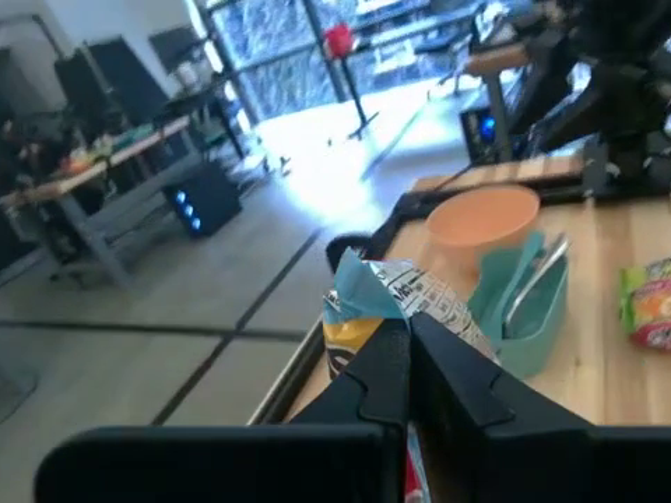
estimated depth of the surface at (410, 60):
474.6 centimetres
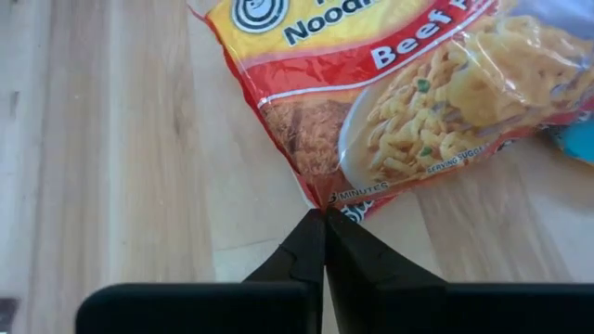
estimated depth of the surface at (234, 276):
12.0 centimetres
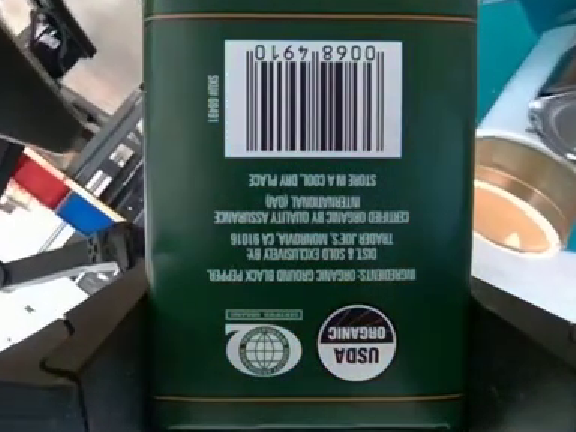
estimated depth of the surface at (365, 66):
7.9 centimetres
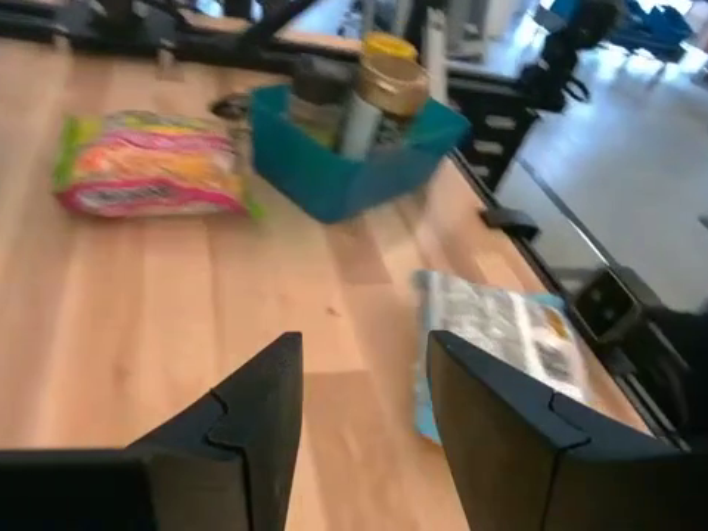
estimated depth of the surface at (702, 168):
324.0 centimetres
